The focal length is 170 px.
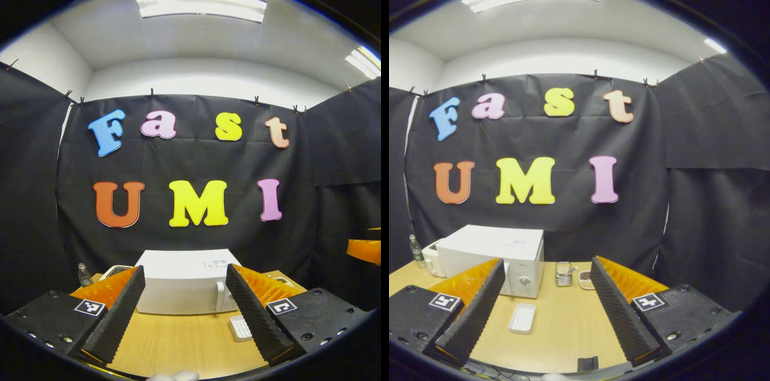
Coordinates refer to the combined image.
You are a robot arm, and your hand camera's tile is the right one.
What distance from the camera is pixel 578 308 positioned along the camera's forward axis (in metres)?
0.500

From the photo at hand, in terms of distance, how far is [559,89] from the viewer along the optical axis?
95.1 cm

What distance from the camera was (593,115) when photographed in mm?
997

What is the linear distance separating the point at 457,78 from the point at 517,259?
1.540m

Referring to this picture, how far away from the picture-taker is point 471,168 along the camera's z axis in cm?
89.1

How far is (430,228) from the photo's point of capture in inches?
32.92

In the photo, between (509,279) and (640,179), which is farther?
(640,179)

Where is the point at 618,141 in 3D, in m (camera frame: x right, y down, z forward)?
(0.253, -0.339, 0.998)

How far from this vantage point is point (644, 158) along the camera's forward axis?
1.026m

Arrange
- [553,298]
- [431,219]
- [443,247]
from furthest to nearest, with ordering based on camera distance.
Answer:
[431,219] > [553,298] > [443,247]

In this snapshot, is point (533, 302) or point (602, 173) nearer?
point (533, 302)

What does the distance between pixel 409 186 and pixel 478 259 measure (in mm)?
912

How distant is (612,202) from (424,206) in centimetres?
126.0

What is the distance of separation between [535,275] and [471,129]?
103.8 cm

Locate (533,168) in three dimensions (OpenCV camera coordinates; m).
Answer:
(-0.271, -0.146, 0.973)

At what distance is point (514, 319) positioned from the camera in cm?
38.1

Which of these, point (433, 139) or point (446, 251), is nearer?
point (446, 251)

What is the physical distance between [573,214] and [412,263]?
3.397 ft

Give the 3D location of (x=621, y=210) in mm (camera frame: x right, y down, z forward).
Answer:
(263, 134, 1017)

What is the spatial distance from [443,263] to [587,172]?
0.915 metres

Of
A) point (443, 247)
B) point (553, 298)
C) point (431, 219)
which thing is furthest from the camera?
point (431, 219)

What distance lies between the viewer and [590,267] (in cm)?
82.6

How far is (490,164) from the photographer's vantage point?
926 millimetres
